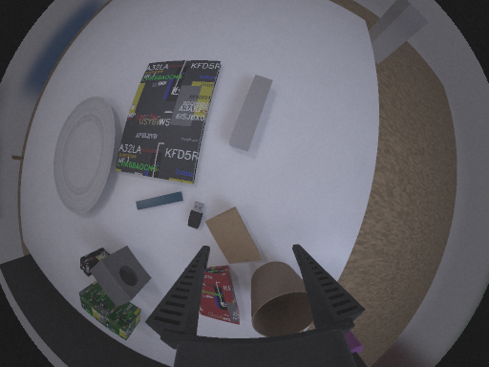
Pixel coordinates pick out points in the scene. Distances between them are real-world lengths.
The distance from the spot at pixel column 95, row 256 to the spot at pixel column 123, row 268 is 61 millimetres.
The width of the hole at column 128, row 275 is 32 millimetres.
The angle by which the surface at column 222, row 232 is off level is 34°.
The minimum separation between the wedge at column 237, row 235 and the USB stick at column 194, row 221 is 5 millimetres.
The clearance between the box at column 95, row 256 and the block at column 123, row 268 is 9 millimetres.
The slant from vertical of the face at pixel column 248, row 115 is 90°.
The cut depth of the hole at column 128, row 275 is 18 millimetres.
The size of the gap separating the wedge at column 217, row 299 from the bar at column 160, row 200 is 95 millimetres.
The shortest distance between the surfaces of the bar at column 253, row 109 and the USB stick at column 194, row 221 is 81 millimetres.
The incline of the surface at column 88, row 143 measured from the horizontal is 0°.
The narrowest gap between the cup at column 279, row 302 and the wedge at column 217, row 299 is 24 millimetres.
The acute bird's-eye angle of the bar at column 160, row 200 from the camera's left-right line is 12°.
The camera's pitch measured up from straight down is 3°.
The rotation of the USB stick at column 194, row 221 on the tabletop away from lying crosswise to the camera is 73°.
